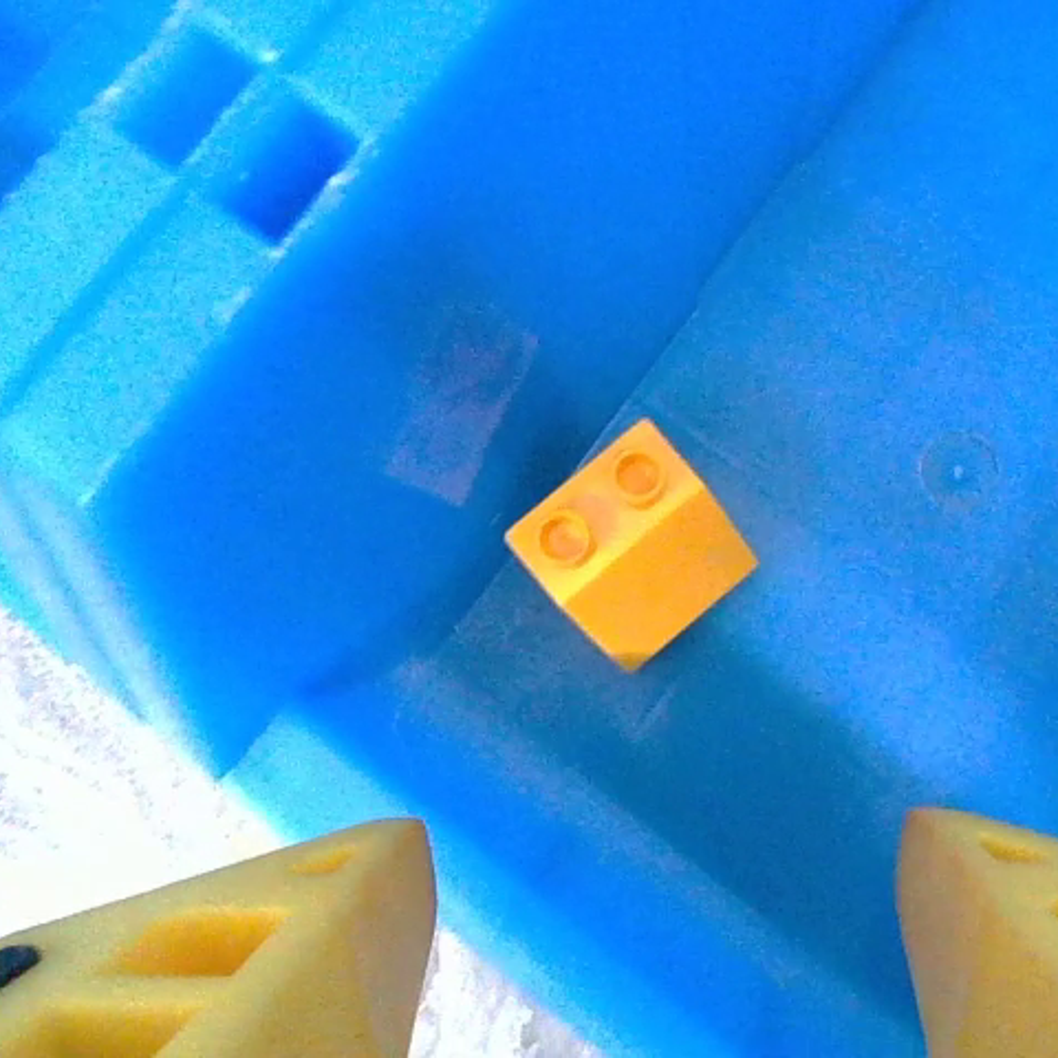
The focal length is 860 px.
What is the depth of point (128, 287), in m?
0.068
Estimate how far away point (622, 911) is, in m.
0.128
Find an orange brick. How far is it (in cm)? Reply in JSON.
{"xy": [629, 545], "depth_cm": 13.9}
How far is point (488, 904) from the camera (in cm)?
11.6
